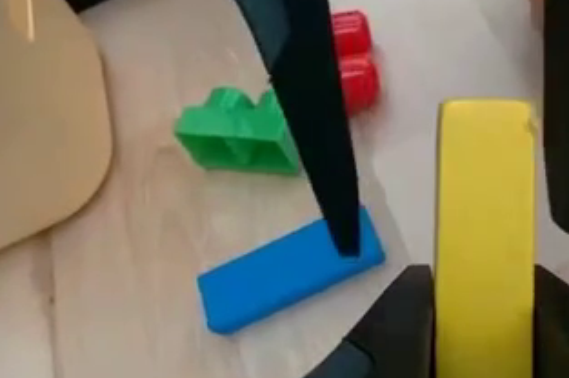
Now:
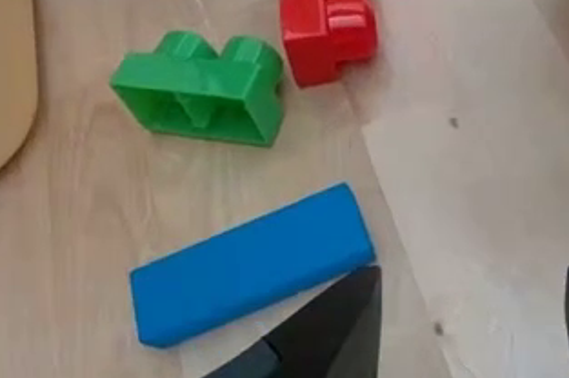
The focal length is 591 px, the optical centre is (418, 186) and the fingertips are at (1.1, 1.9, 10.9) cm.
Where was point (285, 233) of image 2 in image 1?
[315, 242]
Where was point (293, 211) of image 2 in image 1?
[321, 225]
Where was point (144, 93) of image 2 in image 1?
[200, 139]
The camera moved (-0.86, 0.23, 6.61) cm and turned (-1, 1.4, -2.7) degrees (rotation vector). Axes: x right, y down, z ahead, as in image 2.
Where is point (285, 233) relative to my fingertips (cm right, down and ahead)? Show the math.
Match in image 1: (315, 242)
Lens distortion: small
With the camera's turn undone = (315, 242) rotated by (1, -1.4, 2.7) degrees = (298, 227)
Shift in x = 298 - 285 = 13 px
Pixels from centre = 298 - 418 = -120 px
Depth = (focal length * move right - pixels from centre * move ahead) / shift = (591 * (-0.86) - (-120) * 6.61) / 13 = (-508.26 - (-793.2)) / 13 = 284.94 / 13 = 21.9 cm
Right of the camera = (x - centre x) * depth / focal length = (285 - 418) * 21.9 / 591 = -4.9 cm
Down from the camera = (y - centre y) * depth / focal length = (233 - 186) * 21.9 / 591 = 1.7 cm
From the fingertips = (right, down, depth) - fingertips = (-4.9, 1.7, 21.9) - (1.1, 1.9, 10.9) = (-6.0, -0.2, 11.0) cm
If I closed now, would that point be between the fingertips? no
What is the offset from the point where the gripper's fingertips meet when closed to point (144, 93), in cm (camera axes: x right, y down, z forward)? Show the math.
Match in image 1: (200, 139)
Lens distortion: small
With the camera's turn undone = (200, 139) rotated by (1, -1.4, 2.7) degrees = (186, 117)
Shift in x = 186 - 144 = 42 px
Pixels from centre = 186 - 418 = -232 px
Depth = (focal length * move right - pixels from centre * move ahead) / shift = (591 * (-0.86) - (-232) * 6.61) / 42 = (-508.26 - (-1533.52)) / 42 = 1025.26 / 42 = 24.4 cm
Right of the camera = (x - centre x) * depth / focal length = (144 - 418) * 24.4 / 591 = -11.3 cm
Down from the camera = (y - centre y) * depth / focal length = (93 - 186) * 24.4 / 591 = -3.8 cm
From the fingertips = (right, down, depth) - fingertips = (-11.3, -3.8, 24.4) - (1.1, 1.9, 10.9) = (-12.4, -5.7, 13.5) cm
If I closed now, would that point be between the fingertips? no
